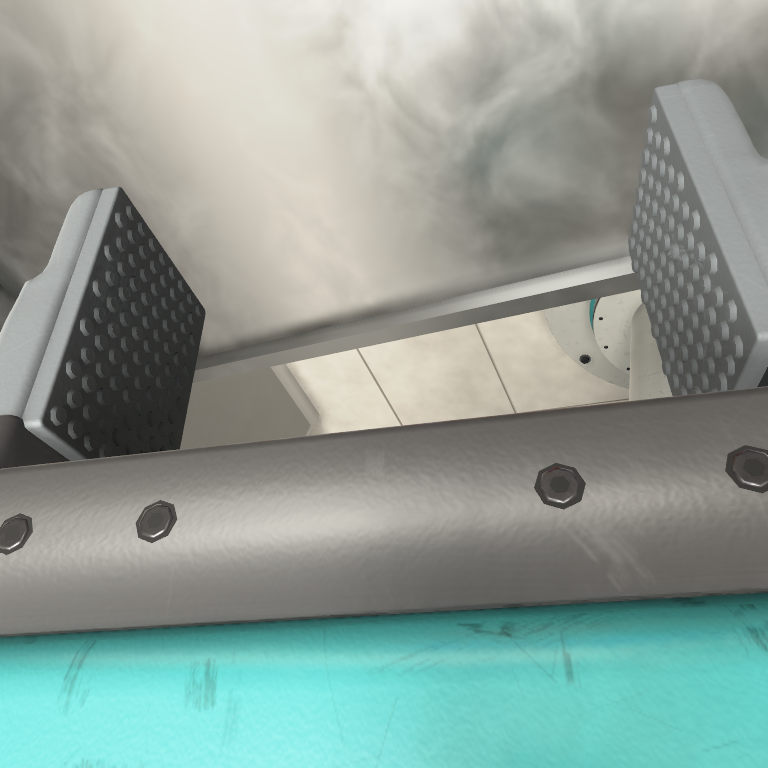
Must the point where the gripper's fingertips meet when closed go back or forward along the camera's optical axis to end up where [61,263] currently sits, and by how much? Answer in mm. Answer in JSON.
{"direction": "back", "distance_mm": 18}

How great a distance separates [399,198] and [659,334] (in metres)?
0.305

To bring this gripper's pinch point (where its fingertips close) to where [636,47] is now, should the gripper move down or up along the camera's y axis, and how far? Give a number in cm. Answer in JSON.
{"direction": "up", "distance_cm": 13.0}

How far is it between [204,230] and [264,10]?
0.161m

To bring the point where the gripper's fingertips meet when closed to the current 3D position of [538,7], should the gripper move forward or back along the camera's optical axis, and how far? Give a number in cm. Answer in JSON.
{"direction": "forward", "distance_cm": 18.3}

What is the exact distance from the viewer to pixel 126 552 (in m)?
0.069

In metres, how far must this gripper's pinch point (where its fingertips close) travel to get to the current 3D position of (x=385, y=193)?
0.287

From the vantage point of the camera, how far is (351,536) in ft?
0.211

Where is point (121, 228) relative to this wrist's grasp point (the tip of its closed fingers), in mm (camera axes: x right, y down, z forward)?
(-50, 4, -9)

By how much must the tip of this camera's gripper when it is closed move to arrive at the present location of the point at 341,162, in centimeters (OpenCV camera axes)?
(-2.7, -10.4, 26.8)

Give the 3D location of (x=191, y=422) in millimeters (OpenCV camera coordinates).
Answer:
(-451, 90, 1492)

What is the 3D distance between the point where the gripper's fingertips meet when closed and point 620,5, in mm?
251

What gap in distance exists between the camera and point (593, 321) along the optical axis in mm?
1304

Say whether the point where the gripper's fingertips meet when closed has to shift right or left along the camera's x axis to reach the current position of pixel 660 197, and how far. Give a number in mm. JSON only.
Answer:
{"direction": "right", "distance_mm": 46}

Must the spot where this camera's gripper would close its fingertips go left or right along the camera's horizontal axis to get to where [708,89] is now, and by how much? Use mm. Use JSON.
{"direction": "right", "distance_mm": 50}

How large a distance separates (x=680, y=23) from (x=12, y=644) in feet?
1.152

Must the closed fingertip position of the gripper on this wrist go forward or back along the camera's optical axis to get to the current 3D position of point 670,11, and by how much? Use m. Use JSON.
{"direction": "forward", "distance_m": 0.169}

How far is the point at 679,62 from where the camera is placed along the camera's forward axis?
0.308m

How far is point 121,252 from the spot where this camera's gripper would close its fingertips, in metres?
0.051

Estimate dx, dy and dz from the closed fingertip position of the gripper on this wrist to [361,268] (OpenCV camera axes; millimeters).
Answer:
(-17, -48, 317)
